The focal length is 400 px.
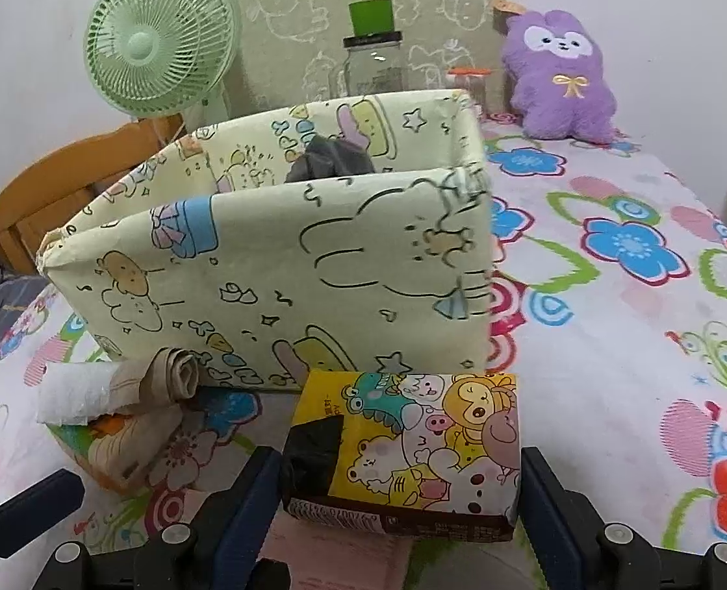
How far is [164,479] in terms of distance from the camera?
15.4cm

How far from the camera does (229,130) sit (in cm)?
25.3

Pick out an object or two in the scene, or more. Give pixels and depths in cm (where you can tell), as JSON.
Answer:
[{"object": "pale green cartoon fabric bin", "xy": [295, 269], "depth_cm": 13.1}, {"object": "green fan", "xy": [159, 49], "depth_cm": 35.7}, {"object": "dark cloth", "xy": [328, 163], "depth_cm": 21.3}, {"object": "purple plush", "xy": [559, 75], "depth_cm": 39.6}, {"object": "glass jar", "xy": [371, 61]}, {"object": "yellow cartoon-printed tissue pack", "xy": [406, 450], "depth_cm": 10.6}]

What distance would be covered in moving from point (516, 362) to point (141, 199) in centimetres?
22.9

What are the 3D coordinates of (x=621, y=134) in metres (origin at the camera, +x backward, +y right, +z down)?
(-0.447, 0.352, -0.242)

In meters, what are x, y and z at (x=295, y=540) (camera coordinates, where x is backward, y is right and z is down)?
(-0.117, -0.025, 0.083)

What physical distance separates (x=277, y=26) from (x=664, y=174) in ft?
1.916

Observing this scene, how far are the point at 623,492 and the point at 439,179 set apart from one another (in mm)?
128

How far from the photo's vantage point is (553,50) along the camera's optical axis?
0.396m

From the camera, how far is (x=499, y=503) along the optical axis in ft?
0.289

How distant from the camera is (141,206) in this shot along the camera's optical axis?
0.213 m

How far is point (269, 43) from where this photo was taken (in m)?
0.550

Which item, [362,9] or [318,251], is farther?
[362,9]

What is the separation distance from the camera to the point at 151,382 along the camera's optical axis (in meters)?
0.148

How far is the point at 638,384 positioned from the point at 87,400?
254mm

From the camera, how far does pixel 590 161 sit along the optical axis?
0.364 m

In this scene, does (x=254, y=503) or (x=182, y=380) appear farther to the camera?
(x=182, y=380)

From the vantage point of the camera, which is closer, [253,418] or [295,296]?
[295,296]
